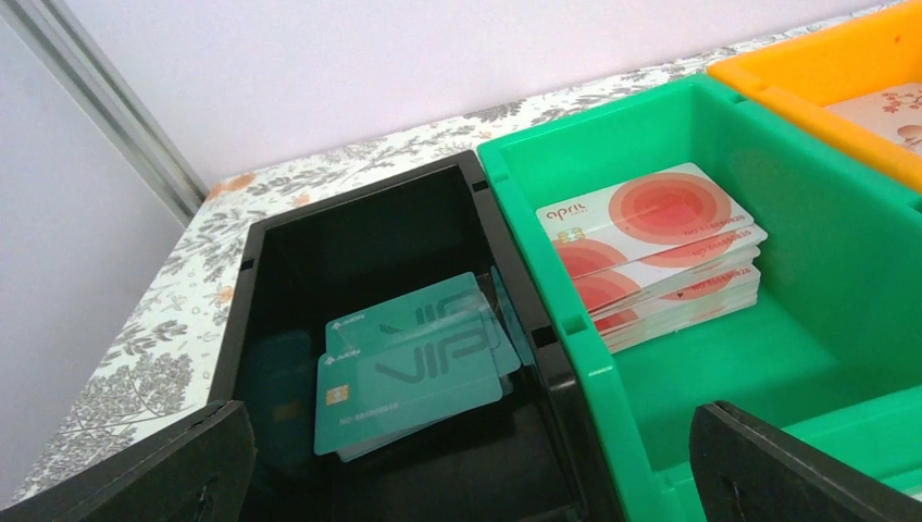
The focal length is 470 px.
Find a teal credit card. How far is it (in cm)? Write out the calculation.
Position in the image: (388, 390)
Edges: (316, 401), (489, 350)
Size in the image = √((489 − 316)² + (401 − 350)²) = 180 px
Physical size ≈ 8.5 cm
Distance from the camera = focal length × physical size / size in the image = 470 × 8.5 / 180 = 22.2 cm
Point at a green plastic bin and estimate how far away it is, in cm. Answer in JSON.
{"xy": [811, 358], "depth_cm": 19.4}
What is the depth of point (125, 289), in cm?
39.8
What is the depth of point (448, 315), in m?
0.24
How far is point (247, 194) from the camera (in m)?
0.45
